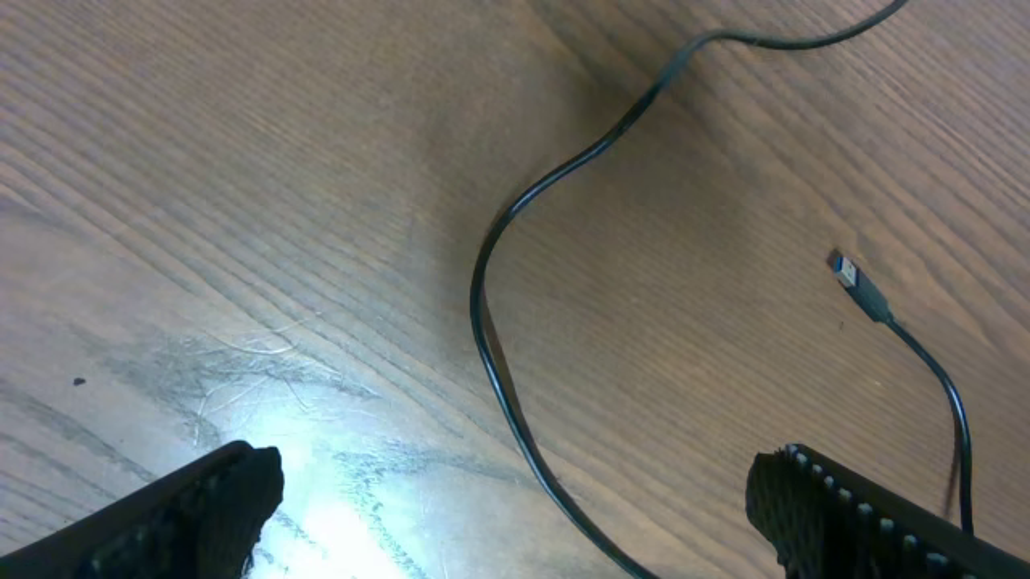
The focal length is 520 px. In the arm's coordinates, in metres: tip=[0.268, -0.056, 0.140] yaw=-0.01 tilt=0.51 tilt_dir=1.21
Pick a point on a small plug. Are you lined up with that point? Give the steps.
Small plug: pixel (860, 287)
Where the gripper would land: (455, 370)
Offset right in the image ≈ 0.215 m
Offset up in the image ≈ 0.041 m
Image right, in the arm's axes = (cos(yaw), sin(yaw)) = (cos(-0.01), sin(-0.01)) = (1.000, -0.010)
Image up, in the arm's axes = (-sin(yaw), cos(yaw)) = (0.010, 1.000)
Move = offset right · image right + offset up · image up = 0.215 · (1.000, -0.010) + 0.041 · (0.010, 1.000) = (0.215, 0.039) m
Target = tip + move = (0.268, -0.056) + (0.215, 0.039) = (0.483, -0.017) m
Distance to move = √(0.215² + 0.039²) = 0.219 m
Lined up (within 0.02 m)? 0.219 ≥ 0.02, so no
